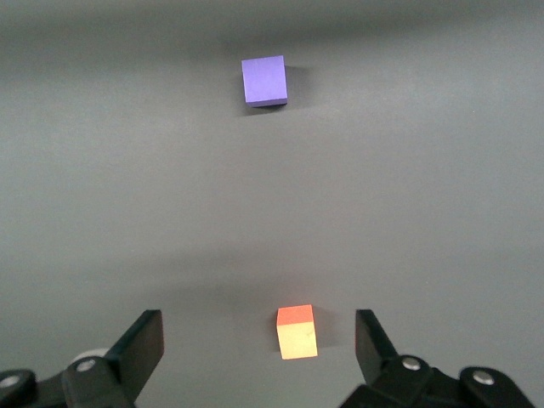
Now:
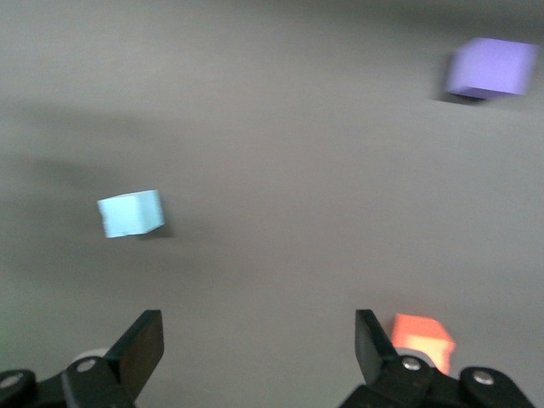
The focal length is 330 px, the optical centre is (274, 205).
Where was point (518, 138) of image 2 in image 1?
[321, 129]
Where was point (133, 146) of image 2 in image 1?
[11, 224]
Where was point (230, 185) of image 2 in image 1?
[101, 235]
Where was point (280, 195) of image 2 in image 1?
[144, 231]
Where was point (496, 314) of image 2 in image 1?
[362, 285]
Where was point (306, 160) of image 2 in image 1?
[154, 196]
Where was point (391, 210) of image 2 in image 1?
[239, 219]
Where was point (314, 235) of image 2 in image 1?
[183, 258]
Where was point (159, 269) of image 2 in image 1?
[67, 323]
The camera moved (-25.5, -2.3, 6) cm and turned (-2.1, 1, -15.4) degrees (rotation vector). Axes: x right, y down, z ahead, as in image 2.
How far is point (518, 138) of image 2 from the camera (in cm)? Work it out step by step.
Match in image 1: (321, 129)
Lens distortion: small
With the camera's turn undone = (321, 129) rotated by (2.1, -1, 15.4) degrees = (336, 131)
Shift in x = 336 - 518 = -182 px
Pixels from centre = 336 - 274 = 62 px
Depth = (focal length * move right - pixels from centre * move ahead) / shift = (330 * (-25.5) - 62 * 6) / (-182) = (-8415 - 372) / (-182) = -8787 / (-182) = 48.3 cm
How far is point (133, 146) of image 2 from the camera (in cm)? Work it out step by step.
Match in image 1: (11, 224)
Lens distortion: small
With the camera's turn undone = (11, 224) rotated by (2.1, -1, 15.4) degrees = (7, 140)
Shift in x = 7 - 133 = -126 px
Pixels from centre = 7 - 274 = -267 px
Depth = (focal length * move right - pixels from centre * move ahead) / shift = (330 * (-25.5) - (-267) * 6) / (-126) = (-8415 - (-1602)) / (-126) = -6813 / (-126) = 54.1 cm
